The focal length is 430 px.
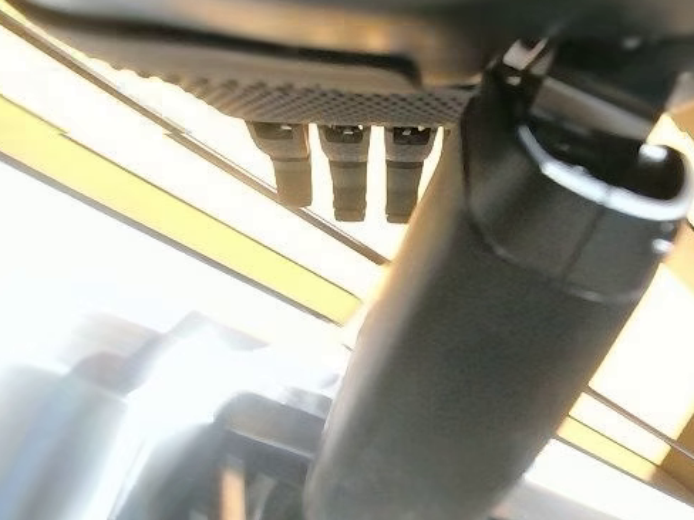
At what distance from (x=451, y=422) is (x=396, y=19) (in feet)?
0.178

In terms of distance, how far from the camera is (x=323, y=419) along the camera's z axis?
0.876ft

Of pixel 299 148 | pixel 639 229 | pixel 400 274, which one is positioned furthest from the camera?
pixel 299 148

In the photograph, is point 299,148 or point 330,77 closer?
point 330,77

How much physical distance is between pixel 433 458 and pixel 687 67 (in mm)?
64

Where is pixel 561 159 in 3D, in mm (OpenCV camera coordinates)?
(26, -12, 49)

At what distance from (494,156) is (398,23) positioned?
18mm

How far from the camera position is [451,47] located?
49mm

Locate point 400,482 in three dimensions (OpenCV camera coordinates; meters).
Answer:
(0.009, 0.038, 0.075)

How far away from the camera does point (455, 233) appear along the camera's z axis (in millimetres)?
53

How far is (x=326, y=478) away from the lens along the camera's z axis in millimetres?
87

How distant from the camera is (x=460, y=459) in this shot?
6.7 centimetres

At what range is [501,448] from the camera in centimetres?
6.3

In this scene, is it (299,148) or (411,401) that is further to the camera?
(299,148)

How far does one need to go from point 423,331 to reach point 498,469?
0.090ft

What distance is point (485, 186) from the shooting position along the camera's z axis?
1.92 inches

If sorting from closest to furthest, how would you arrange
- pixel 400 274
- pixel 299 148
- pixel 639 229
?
pixel 639 229, pixel 400 274, pixel 299 148

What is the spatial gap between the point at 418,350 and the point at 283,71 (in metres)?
0.042

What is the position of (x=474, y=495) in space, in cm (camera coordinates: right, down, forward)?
(2.1, 3.9, 7.1)

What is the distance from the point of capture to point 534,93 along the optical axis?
0.047 meters

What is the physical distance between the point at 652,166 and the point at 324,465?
77 millimetres

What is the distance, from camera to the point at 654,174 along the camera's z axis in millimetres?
46
